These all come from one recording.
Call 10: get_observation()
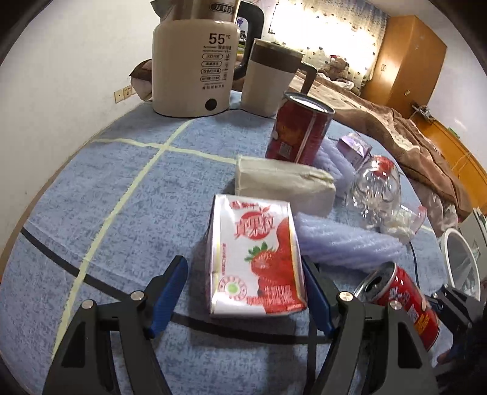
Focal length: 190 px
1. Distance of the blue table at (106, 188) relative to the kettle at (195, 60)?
19.5 centimeters
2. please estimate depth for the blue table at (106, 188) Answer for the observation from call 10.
14.0 centimeters
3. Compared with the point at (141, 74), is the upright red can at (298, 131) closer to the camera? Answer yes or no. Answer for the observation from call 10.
yes
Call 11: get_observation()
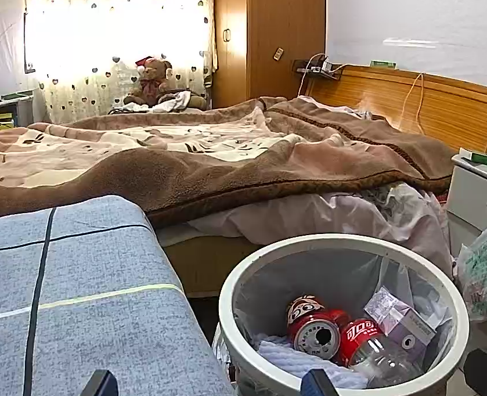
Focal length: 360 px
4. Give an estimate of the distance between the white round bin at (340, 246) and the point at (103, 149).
100.0 centimeters
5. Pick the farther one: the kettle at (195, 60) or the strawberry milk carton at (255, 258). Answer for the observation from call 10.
the kettle
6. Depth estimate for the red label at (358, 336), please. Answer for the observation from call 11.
32.5 centimeters
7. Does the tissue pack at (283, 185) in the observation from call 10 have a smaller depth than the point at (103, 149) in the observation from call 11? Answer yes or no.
yes
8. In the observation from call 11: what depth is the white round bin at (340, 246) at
41.3 centimeters
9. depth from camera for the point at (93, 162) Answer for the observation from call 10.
15.7 centimeters
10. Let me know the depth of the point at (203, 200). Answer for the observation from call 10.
15.4 centimeters
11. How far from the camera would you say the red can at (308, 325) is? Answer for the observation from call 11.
32.6 centimeters
